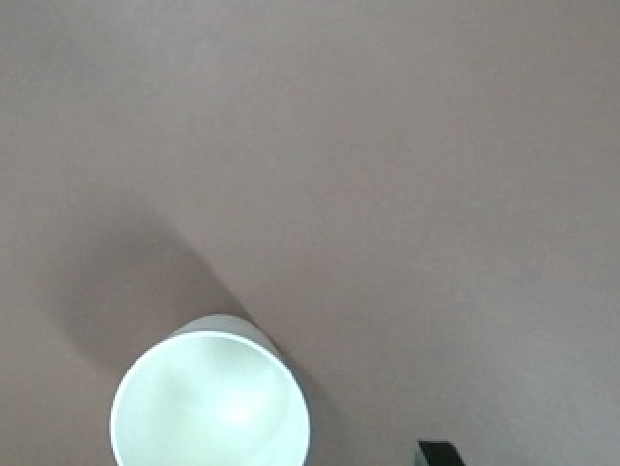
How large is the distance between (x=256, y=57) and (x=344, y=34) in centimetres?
4.3

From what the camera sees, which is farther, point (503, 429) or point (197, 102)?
point (503, 429)

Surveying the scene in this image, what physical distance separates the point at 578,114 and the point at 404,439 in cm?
18.0

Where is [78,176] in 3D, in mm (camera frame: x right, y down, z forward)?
(-113, -28, 359)

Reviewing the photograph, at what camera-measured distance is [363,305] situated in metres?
0.38

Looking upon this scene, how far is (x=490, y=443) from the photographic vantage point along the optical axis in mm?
389

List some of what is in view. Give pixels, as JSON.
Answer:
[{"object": "cup", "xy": [211, 426]}]

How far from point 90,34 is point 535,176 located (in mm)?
225

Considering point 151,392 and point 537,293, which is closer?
point 151,392

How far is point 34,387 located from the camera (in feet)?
1.21

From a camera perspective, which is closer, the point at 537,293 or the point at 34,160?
the point at 34,160

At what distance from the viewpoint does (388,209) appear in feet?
1.22

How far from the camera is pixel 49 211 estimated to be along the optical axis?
360 millimetres

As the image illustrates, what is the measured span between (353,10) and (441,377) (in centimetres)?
18.3

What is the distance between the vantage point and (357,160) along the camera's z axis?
14.48 inches

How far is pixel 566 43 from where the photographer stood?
36.8cm

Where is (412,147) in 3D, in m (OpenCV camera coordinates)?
(0.048, -0.042, 0.369)

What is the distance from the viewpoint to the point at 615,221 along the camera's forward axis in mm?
380
